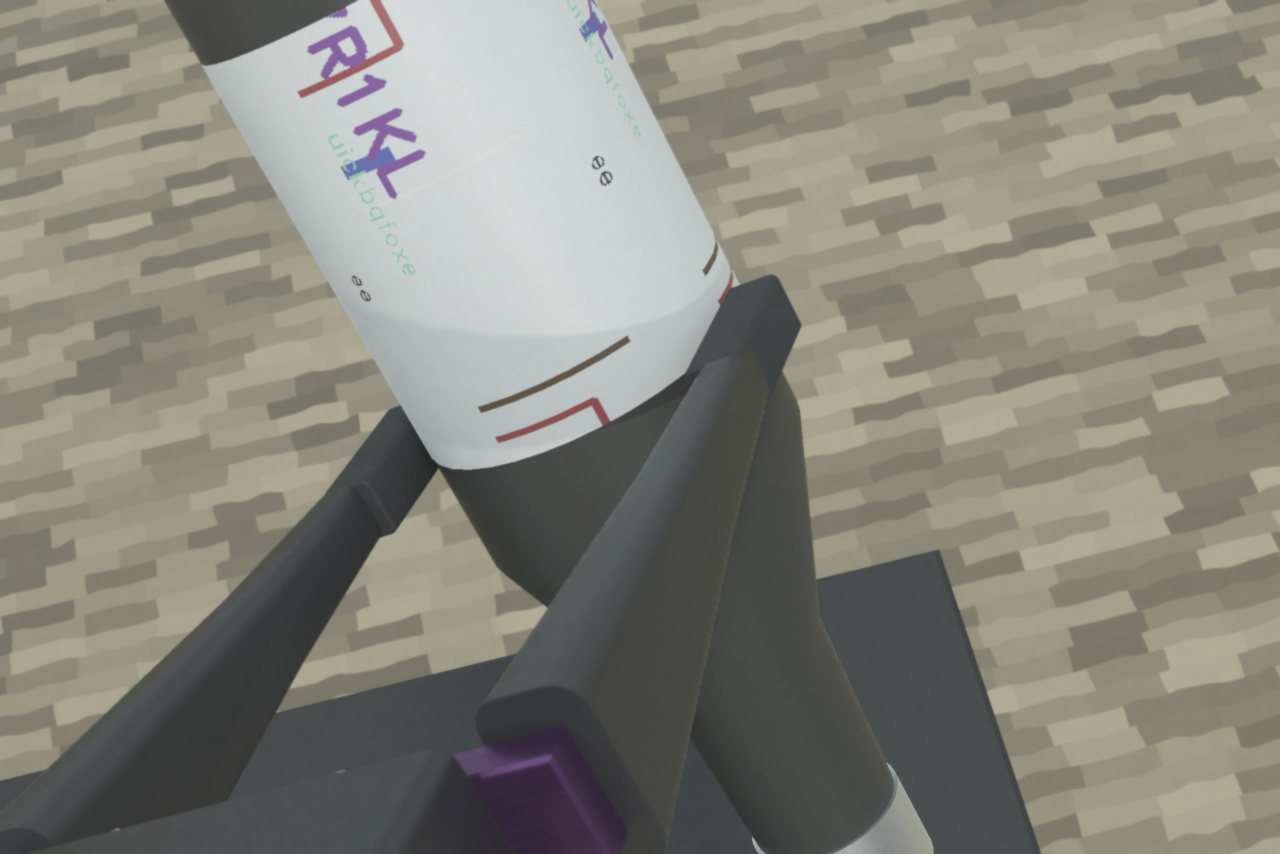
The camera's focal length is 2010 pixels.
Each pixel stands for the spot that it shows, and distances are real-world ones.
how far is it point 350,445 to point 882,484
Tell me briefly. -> It's about 0.42 m.
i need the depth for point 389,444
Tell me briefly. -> About 0.34 m.
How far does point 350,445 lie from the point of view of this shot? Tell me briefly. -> It's about 1.60 m away.
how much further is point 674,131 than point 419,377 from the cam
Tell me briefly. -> 1.40 m, approximately.
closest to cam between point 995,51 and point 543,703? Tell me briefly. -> Point 543,703 is in front.
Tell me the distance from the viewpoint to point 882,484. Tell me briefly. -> Maybe 1.53 m.
